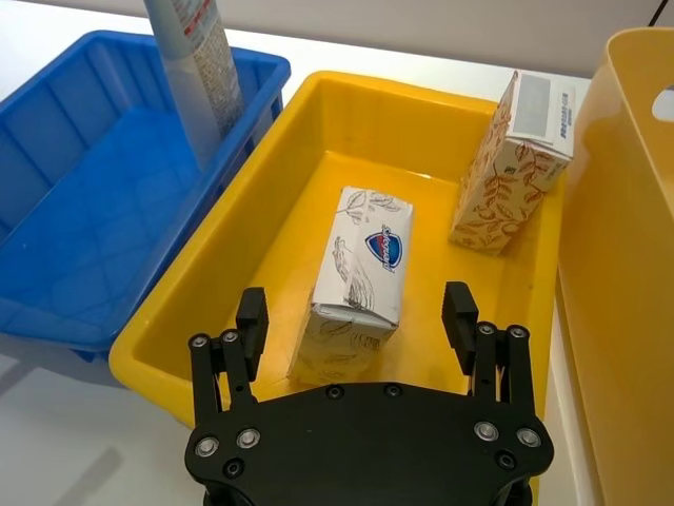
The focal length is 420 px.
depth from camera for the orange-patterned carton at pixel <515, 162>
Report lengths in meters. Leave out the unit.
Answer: 0.209
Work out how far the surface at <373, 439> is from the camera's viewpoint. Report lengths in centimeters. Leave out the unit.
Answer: 10.3
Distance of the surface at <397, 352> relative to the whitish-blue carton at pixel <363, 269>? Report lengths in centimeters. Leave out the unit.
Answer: 10.4
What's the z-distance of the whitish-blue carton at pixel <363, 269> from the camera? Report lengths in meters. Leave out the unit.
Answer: 0.153
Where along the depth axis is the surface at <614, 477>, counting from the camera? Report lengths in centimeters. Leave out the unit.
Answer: 18.2
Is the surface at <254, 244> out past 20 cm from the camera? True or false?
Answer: true
